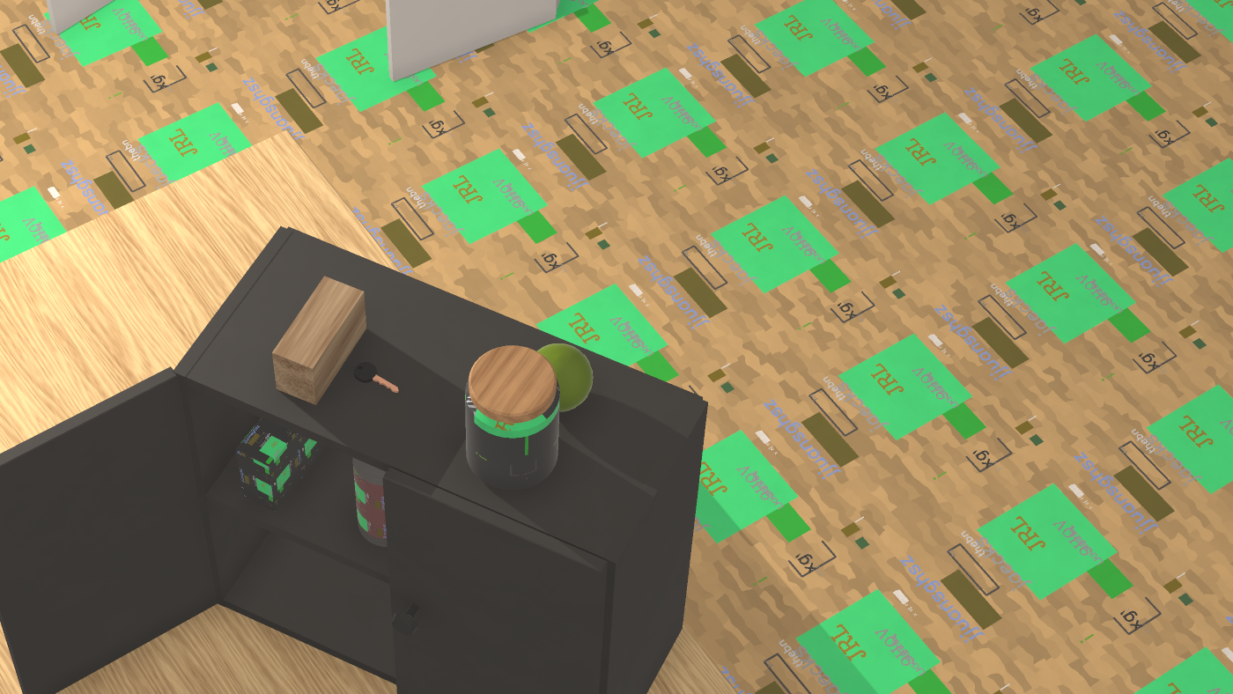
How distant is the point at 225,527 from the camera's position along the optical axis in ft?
8.92

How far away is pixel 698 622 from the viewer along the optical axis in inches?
140.66

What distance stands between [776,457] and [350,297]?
4.612 feet

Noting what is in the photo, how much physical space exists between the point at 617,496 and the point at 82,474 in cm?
53.7

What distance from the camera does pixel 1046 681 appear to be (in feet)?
11.60

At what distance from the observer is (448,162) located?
4.07 metres

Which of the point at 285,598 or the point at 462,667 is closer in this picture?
the point at 462,667

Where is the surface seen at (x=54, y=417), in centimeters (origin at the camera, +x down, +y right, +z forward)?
(8.4, -66.3, 295.5)

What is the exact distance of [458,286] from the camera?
392.0 centimetres

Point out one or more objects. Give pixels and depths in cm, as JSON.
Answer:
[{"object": "key", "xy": [371, 375], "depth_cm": 246.6}, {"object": "jar", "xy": [512, 417], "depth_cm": 229.8}]

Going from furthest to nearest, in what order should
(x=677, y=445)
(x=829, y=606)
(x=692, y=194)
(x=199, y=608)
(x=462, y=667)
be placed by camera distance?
1. (x=692, y=194)
2. (x=829, y=606)
3. (x=199, y=608)
4. (x=462, y=667)
5. (x=677, y=445)

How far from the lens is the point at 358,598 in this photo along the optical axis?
110.49 inches

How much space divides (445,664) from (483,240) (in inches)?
56.48

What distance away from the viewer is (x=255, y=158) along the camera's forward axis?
320.7 cm

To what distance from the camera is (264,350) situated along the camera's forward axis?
8.148ft

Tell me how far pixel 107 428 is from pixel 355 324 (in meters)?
0.26

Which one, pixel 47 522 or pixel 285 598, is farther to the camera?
pixel 285 598

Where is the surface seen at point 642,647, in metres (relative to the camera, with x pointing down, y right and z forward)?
(0.316, 0.027, 2.636)
